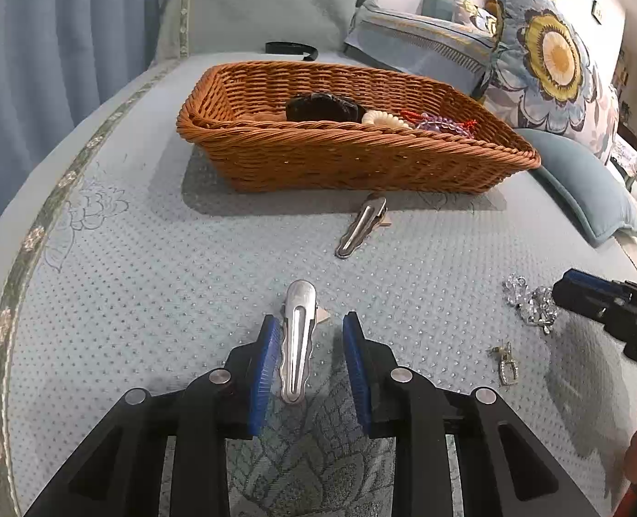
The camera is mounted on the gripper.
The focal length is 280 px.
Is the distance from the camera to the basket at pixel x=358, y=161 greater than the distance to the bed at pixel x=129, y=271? Yep.
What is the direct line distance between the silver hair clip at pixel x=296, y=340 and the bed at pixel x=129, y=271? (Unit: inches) 4.2 inches.
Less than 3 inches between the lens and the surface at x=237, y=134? Nope.
